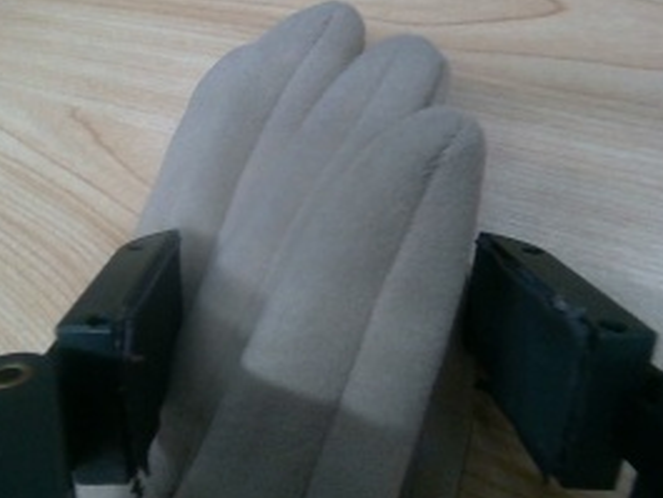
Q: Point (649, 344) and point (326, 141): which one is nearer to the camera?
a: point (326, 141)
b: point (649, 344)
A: b
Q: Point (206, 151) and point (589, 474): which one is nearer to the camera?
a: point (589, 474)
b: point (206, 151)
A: a
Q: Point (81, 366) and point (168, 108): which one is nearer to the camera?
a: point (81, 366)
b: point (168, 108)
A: a
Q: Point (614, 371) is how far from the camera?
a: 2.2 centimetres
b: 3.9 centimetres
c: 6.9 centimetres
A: c
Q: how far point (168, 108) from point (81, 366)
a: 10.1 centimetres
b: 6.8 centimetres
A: a
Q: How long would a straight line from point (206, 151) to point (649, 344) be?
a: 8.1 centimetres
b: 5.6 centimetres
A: a
